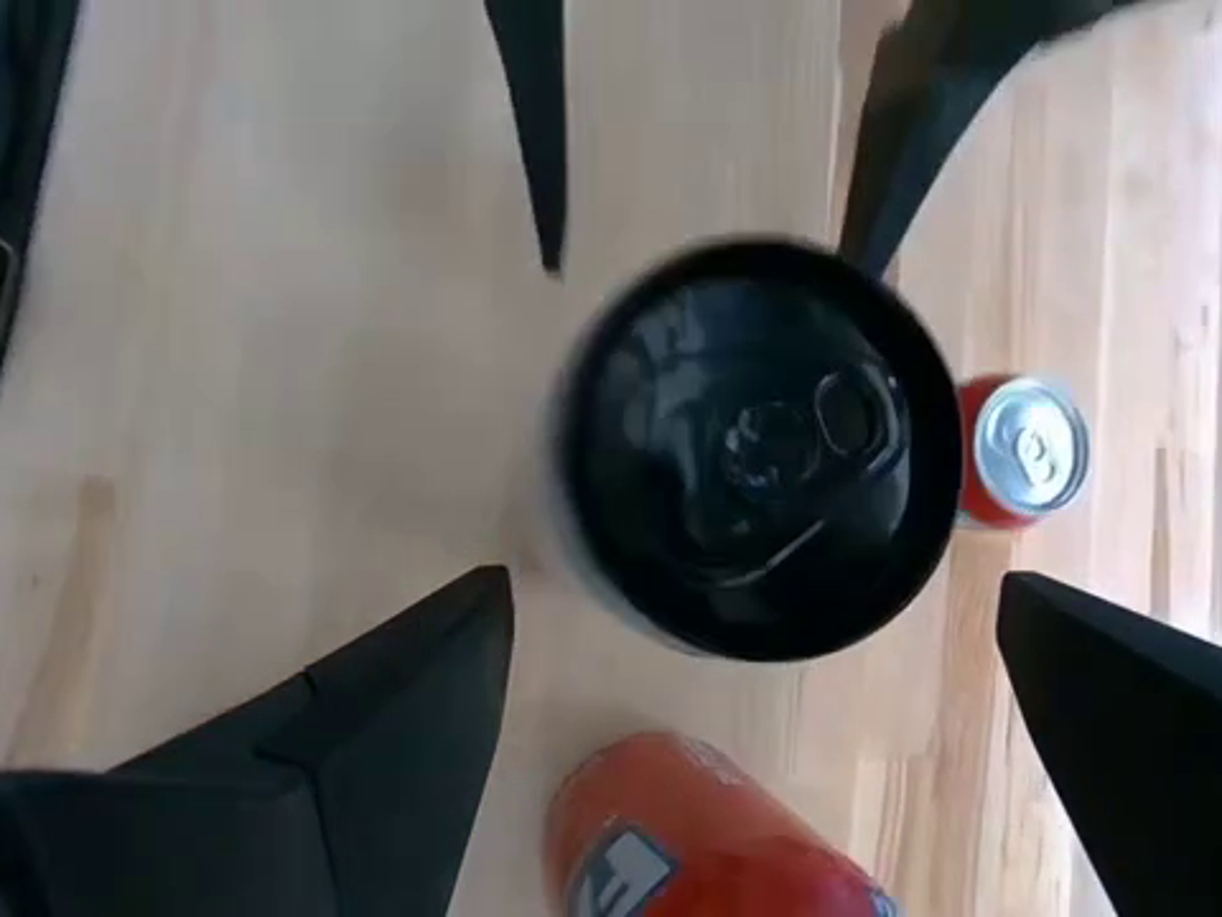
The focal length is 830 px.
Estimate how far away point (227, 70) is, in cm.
23.6
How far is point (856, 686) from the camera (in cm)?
42.7
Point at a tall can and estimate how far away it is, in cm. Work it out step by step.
Location: (1022, 416)
Endpoints: (1023, 375), (1023, 526)
Span in pixels = 526 − 375 = 151 px
Physical span ≈ 6.0 cm
Depth = focal length × physical span / span in pixels = 830 × 6.0 / 151 = 33.0 cm
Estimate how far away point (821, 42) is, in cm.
28.8
